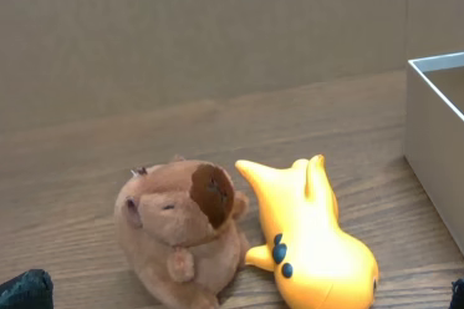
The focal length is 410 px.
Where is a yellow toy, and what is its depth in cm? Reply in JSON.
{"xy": [321, 261], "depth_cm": 23.7}
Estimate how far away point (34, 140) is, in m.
0.589
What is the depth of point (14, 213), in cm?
43.4
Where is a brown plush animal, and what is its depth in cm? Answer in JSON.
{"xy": [180, 204], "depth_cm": 24.6}
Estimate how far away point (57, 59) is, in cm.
57.4
